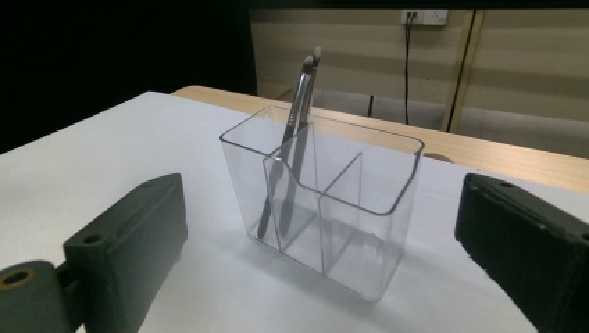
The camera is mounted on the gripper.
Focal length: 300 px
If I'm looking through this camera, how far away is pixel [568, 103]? 111.9 centimetres.
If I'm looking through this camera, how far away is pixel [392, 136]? 19.7 centimetres.
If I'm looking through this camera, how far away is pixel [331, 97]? 213.3 centimetres.
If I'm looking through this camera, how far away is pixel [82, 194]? 34.3 centimetres.
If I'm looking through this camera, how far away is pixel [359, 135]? 21.3 centimetres.
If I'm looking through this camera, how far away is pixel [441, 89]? 133.7 centimetres.
